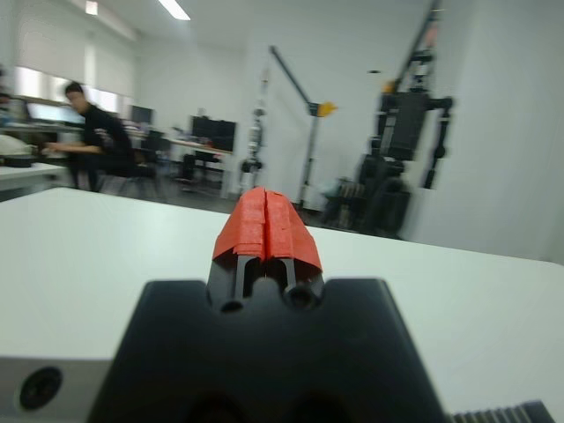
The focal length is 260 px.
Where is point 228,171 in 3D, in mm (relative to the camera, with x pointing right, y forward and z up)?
(-501, 3520, 680)

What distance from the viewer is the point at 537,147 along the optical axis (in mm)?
2007

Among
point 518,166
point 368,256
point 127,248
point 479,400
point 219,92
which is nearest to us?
point 479,400

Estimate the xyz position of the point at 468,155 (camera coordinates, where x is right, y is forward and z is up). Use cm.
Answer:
(163.3, 212.9, 54.2)

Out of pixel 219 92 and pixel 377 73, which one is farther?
pixel 219 92

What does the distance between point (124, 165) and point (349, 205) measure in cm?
221.1

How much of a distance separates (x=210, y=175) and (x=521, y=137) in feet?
10.98

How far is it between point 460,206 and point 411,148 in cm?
91.0

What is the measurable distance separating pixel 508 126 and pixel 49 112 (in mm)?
4673

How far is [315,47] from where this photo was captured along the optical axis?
2.93 m

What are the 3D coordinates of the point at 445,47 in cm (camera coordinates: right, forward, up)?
(152.8, 222.4, 149.7)

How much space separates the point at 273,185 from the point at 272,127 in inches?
27.68

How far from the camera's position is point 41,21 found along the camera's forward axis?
2982mm

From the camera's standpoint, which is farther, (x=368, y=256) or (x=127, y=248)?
(x=368, y=256)

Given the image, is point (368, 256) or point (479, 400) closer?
point (479, 400)

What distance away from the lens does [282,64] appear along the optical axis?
2.97 m

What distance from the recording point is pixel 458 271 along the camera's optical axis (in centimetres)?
49.4

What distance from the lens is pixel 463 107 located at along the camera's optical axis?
2.05m

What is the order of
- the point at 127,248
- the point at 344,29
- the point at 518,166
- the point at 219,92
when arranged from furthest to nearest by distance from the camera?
the point at 219,92 > the point at 344,29 > the point at 518,166 > the point at 127,248

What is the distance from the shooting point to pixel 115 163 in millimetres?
2291

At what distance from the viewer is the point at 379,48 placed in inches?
112.25

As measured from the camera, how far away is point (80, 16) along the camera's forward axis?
11.102 feet

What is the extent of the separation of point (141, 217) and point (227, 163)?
10.250ft
